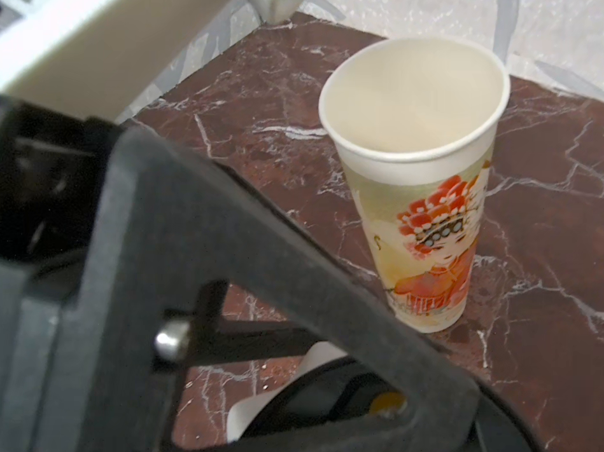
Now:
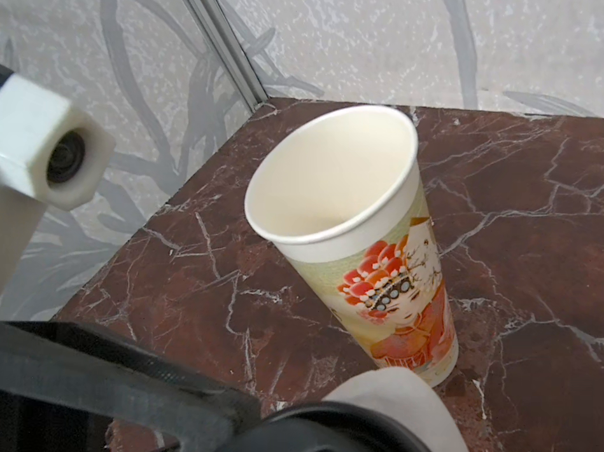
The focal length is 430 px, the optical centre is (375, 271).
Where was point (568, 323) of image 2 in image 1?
[571, 294]
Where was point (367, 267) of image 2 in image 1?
[435, 200]
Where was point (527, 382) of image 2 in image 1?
[529, 340]
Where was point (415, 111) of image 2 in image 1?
hidden
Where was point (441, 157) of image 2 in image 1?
hidden
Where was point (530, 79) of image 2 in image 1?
[565, 54]
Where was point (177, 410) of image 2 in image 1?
moved
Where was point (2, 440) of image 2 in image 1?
moved
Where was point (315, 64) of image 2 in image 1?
out of view
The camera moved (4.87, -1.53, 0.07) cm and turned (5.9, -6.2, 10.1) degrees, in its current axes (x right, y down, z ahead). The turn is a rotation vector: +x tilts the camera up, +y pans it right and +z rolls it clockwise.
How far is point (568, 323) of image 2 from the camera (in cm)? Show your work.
Same point in image 1: (571, 294)
Lens distortion: small
Corrected for the turn = (571, 294) rotated by (-5.9, 6.2, -10.1) degrees = (637, 300)
Disparity in x = 637 - 568 = 69 px
Pixels from centre = 637 - 375 = 262 px
Depth = (focal length * move right - pixels from centre * move ahead) / disparity = (430 * 4.87 - 262 * 0.07) / 69 = (2094.1 - 18.34) / 69 = 2075.76 / 69 = 30.1 cm
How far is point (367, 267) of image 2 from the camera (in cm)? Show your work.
Same point in image 1: (435, 200)
Lens distortion: small
Corrected for the turn = (435, 200) rotated by (-5.9, 6.2, -10.1) degrees = (472, 230)
Disparity in x = 472 - 367 = 105 px
Pixels from centre = 472 - 375 = 97 px
Depth = (focal length * move right - pixels from centre * move ahead) / disparity = (430 * 4.87 - 97 * 0.07) / 105 = (2094.1 - 6.79) / 105 = 2087.31 / 105 = 19.9 cm
